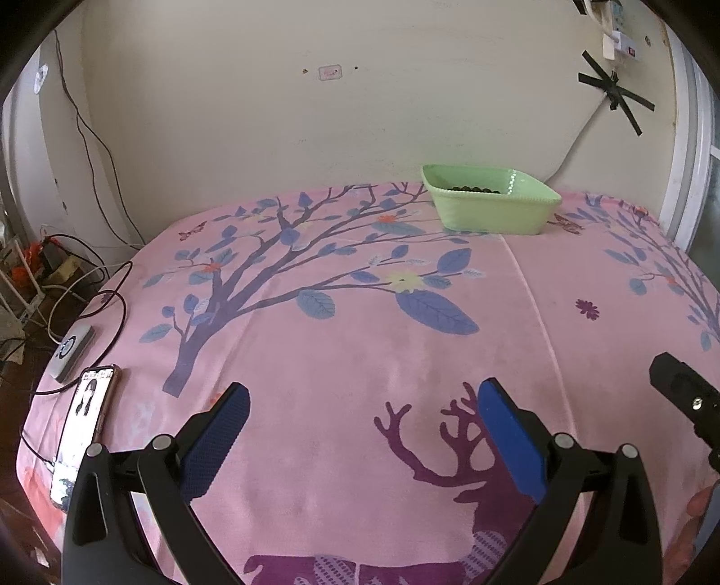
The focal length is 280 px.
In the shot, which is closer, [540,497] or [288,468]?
[540,497]

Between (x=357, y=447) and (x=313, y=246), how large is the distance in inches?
8.98

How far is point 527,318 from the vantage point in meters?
0.191

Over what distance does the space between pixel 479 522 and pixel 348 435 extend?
8.9 centimetres

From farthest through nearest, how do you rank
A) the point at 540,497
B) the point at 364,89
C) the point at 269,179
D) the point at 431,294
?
the point at 269,179
the point at 364,89
the point at 431,294
the point at 540,497

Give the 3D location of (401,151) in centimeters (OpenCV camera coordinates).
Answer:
(6.5, -24.8, 39.0)

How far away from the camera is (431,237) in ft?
0.975

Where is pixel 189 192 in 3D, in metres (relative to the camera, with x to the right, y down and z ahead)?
(-0.349, -0.232, 0.449)

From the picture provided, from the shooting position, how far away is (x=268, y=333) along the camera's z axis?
21.2 cm

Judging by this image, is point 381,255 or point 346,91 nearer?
point 381,255

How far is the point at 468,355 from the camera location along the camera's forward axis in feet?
0.577

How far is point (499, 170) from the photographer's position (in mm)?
367

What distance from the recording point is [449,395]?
156mm

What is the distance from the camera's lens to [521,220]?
272 millimetres

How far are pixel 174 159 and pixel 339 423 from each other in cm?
55.9

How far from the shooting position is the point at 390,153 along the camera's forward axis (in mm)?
395

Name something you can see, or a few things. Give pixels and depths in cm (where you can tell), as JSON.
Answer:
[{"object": "phone", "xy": [86, 423]}, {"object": "purple deer", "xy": [497, 502], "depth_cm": 10.3}, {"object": "light green square plastic dish", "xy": [491, 203], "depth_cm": 26.1}]

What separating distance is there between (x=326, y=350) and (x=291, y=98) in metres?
0.394
